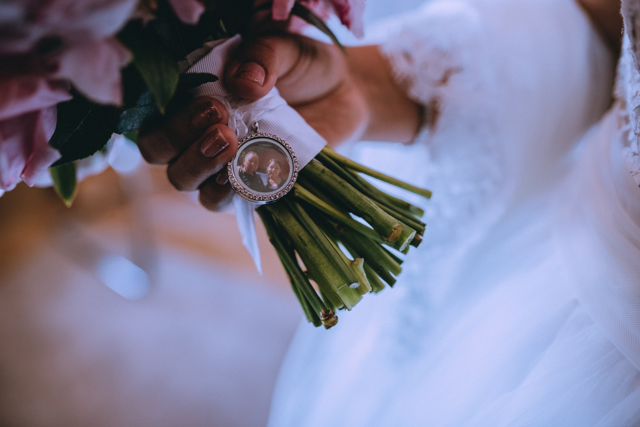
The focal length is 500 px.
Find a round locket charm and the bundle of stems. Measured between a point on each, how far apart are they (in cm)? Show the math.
Round locket charm: pixel (262, 168), depth ≈ 21.2 cm
Bundle of stems: pixel (340, 233), depth ≈ 22.3 cm
Difference across the image ≈ 4.4 cm
Depth difference = 22.3 - 21.2 = 1.1 cm
Distance = sqrt(difference across the image^2 + depth difference^2) = sqrt(4.4^2 + 1.1^2) = 4.5 cm
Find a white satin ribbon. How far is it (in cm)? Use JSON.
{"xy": [246, 121], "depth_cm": 21.8}
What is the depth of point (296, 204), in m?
0.22
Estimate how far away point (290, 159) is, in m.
0.21
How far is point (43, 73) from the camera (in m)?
0.14
